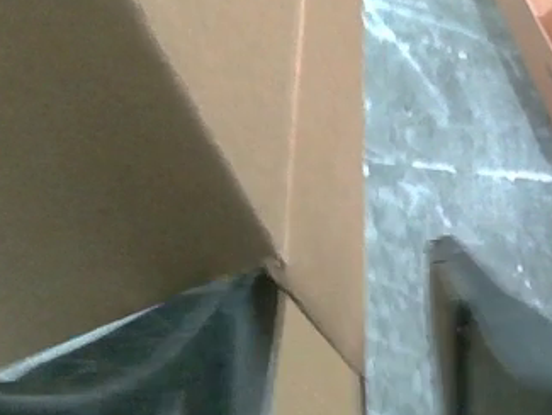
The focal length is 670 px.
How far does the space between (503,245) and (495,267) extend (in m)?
0.017

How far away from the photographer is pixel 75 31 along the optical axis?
3.40 inches

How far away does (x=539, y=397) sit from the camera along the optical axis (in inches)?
1.96

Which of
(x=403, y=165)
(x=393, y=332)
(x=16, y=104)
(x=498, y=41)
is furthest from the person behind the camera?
(x=498, y=41)

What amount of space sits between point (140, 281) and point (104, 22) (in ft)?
0.160

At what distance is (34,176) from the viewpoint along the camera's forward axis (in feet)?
0.329

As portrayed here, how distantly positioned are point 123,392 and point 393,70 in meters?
0.447

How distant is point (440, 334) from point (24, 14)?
8.0 centimetres

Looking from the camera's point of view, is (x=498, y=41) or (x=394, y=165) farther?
(x=498, y=41)

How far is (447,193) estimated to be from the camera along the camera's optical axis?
0.445 metres

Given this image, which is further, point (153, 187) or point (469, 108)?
point (469, 108)

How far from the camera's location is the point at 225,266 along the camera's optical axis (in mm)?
118

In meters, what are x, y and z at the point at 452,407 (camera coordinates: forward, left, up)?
(0.099, -0.026, -0.030)

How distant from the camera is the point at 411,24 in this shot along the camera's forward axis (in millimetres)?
507

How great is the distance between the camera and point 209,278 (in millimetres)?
121

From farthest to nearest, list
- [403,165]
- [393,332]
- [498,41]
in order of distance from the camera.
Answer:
[498,41], [403,165], [393,332]

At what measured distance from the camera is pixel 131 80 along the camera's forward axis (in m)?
0.091

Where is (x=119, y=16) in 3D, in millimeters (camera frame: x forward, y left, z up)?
(86, 19, 24)

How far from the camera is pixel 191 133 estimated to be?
0.318ft

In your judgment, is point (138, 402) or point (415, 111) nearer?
point (138, 402)

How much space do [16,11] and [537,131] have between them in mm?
440

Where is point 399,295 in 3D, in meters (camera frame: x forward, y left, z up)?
(0.416, -0.078, -0.055)

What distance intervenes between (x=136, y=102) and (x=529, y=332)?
0.200 feet
